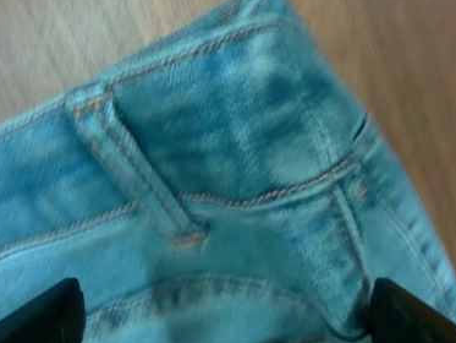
Depth-wise, along the approach, the jeans seen at (198, 186) lies in front of the fingers by 0.09 metres.
The lateral correction needed for the jeans seen at (198, 186) is to the left.
